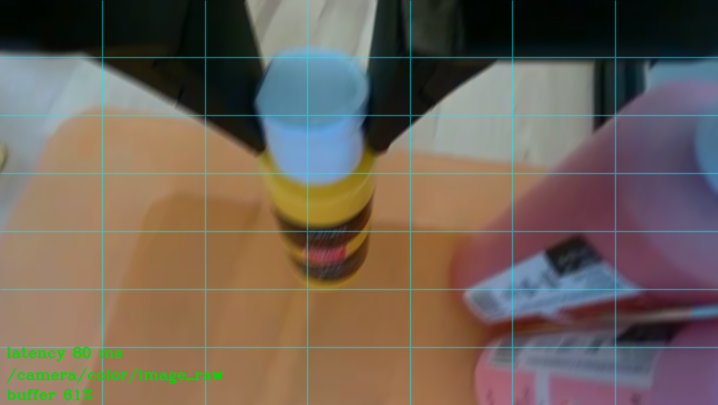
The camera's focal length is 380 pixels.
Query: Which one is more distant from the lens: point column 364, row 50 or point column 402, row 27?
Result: It's point column 364, row 50.
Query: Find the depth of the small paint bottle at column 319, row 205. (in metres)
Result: Looks like 0.106 m.
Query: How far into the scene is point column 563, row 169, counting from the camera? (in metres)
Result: I'd say 0.112 m.
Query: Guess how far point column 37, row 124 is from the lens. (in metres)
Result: It's 0.227 m away.
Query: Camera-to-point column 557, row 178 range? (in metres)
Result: About 0.113 m from the camera.
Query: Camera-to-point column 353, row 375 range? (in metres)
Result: 0.187 m.
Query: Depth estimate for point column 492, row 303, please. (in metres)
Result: Close to 0.162 m.
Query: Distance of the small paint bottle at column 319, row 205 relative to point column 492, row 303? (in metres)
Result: Around 0.097 m, point to point.
